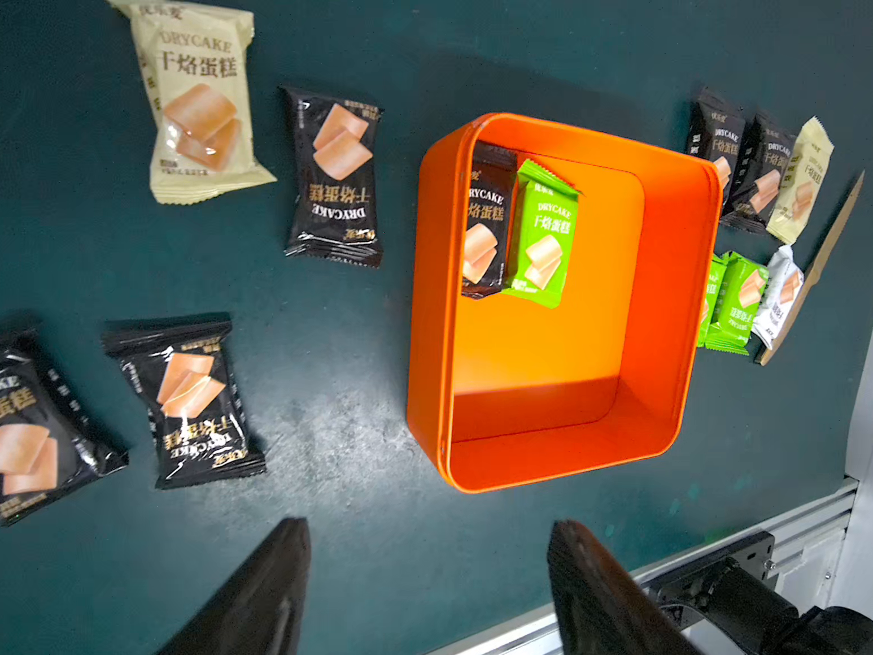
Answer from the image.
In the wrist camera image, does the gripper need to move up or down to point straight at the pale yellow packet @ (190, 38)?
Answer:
Up from the camera's view.
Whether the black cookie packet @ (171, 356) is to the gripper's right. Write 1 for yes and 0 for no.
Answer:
0
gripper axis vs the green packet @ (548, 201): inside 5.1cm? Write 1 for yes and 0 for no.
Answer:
0
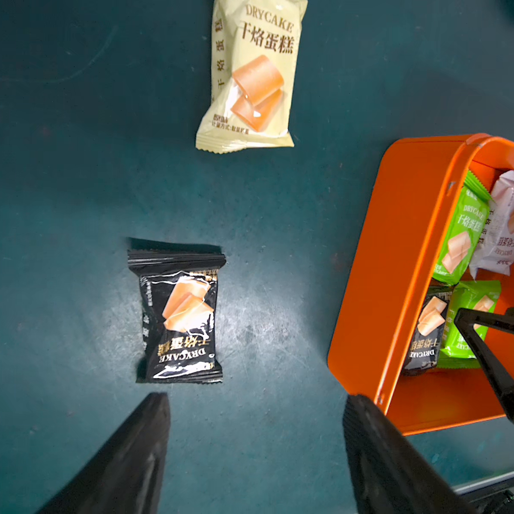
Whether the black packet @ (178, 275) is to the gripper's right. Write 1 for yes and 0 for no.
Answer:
0
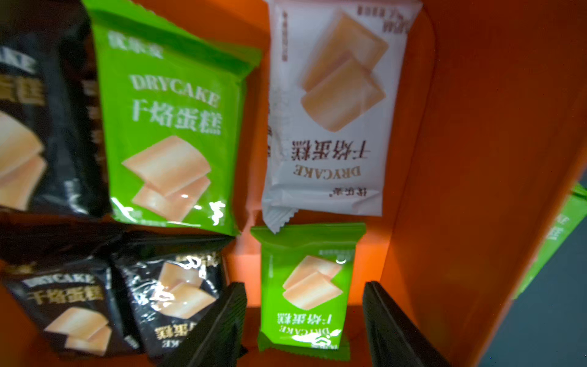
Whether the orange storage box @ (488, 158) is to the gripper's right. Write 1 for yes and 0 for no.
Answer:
1
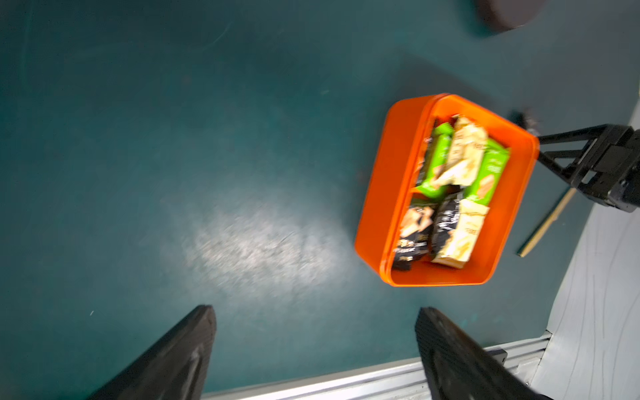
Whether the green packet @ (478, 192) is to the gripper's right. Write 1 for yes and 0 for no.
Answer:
1
